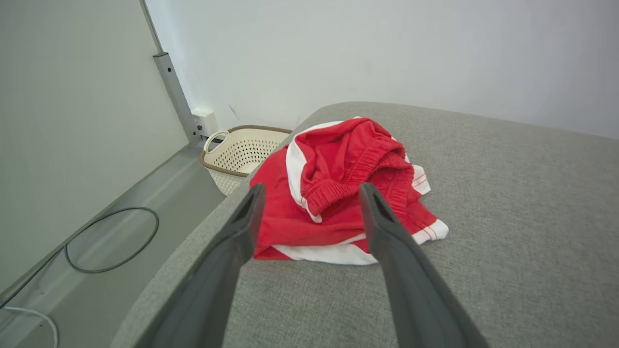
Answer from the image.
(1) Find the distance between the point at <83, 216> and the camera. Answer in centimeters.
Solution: 60.6 centimeters or so.
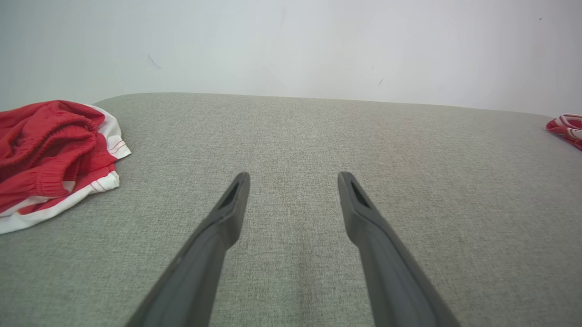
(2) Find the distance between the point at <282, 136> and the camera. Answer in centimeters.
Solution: 27.7 centimeters or so.
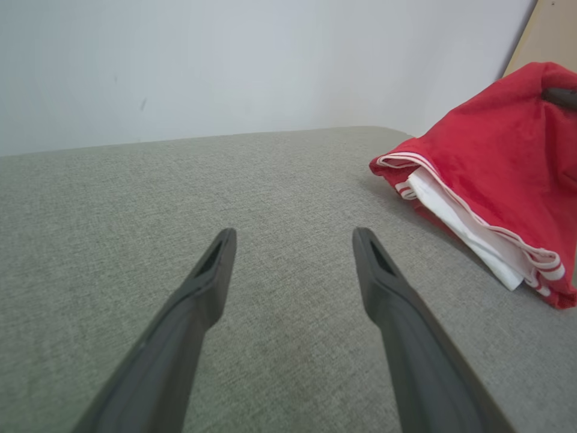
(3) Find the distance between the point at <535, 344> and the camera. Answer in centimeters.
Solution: 16.9 centimeters or so.
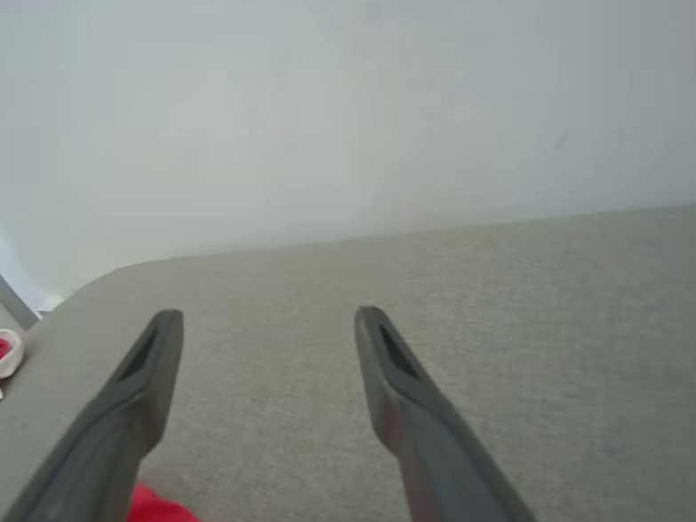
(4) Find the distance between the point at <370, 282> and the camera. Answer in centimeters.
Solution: 31.9 centimeters or so.
